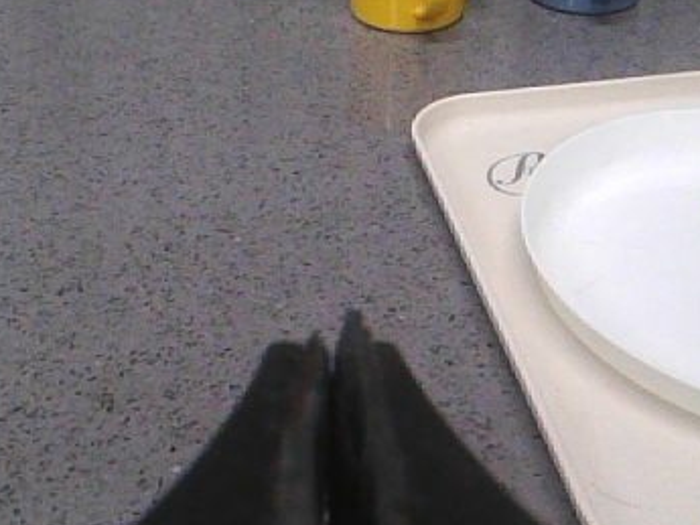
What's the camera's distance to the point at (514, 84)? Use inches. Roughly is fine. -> 20
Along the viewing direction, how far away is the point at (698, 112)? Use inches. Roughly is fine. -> 18
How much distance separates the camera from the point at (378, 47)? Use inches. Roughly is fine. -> 22
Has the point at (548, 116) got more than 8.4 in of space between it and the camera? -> yep
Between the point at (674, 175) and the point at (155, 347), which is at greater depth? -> point at (674, 175)
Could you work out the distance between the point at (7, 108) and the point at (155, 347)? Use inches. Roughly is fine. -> 8
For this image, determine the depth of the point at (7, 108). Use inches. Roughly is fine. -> 19
